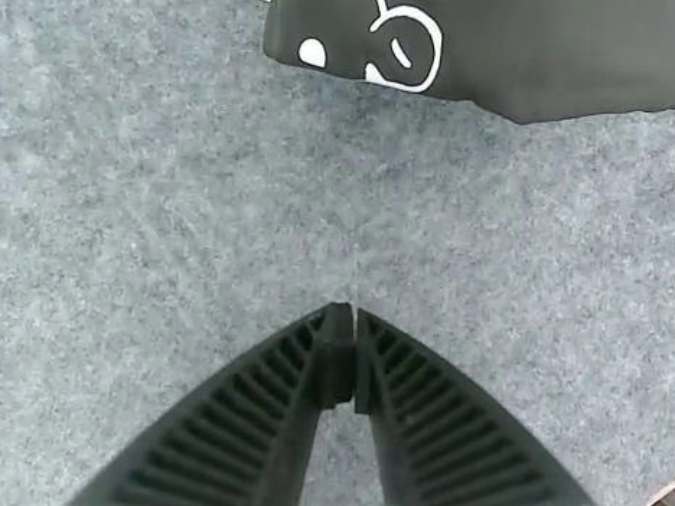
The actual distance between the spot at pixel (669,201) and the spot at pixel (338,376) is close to 19.8 cm.
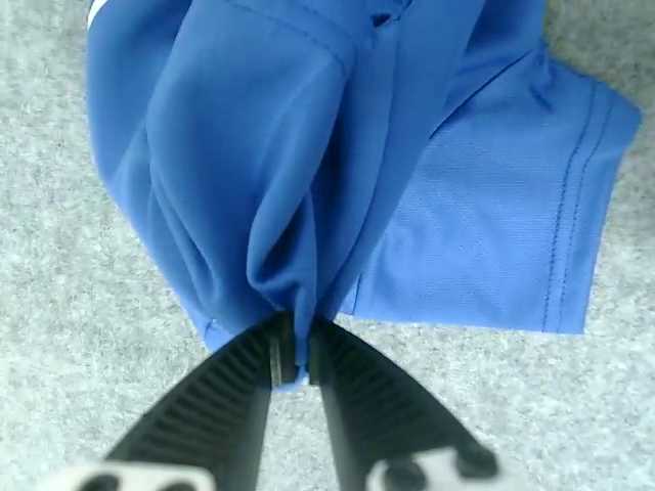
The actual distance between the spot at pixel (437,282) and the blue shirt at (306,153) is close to 11.8 cm.
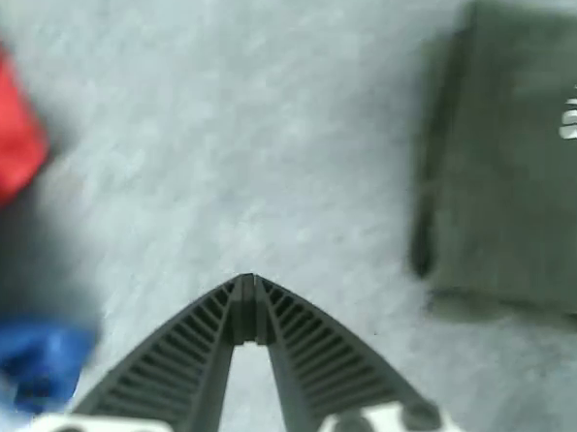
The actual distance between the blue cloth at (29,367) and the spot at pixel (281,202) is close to 15.8 cm.
